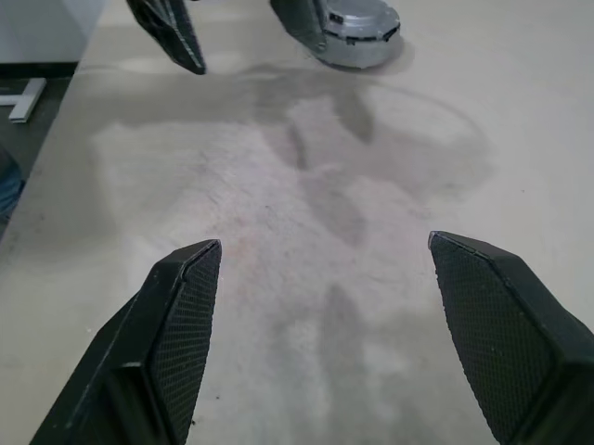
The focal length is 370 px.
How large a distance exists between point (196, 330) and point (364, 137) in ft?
0.799

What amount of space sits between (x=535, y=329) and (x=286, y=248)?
0.170 metres

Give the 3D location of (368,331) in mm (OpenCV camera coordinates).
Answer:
(41, 59, 195)

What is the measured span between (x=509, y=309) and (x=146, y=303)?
0.068 metres

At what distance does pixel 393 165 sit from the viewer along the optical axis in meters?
0.274

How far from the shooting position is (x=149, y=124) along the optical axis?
0.293m

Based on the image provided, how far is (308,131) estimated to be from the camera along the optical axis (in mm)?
292

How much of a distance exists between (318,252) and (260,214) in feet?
0.153

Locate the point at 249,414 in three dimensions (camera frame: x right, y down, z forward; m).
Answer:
(-0.020, 0.090, 0.169)

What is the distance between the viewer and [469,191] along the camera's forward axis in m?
0.262

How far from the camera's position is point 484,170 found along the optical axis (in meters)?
0.276

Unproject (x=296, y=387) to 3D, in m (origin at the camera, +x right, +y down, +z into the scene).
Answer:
(0.002, 0.081, 0.178)

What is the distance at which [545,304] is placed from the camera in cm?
6.5

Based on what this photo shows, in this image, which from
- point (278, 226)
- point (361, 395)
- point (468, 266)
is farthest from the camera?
point (278, 226)

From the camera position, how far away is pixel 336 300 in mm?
206

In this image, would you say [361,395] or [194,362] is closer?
[194,362]

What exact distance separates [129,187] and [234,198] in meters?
0.075

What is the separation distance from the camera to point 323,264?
0.220 m

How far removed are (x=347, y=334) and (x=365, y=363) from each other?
0.68 inches

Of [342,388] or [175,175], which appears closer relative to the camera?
[342,388]

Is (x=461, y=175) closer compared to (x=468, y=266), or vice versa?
(x=468, y=266)

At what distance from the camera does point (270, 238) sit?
9.03 inches

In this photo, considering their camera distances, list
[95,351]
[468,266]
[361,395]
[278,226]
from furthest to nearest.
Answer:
[278,226] > [361,395] > [468,266] > [95,351]
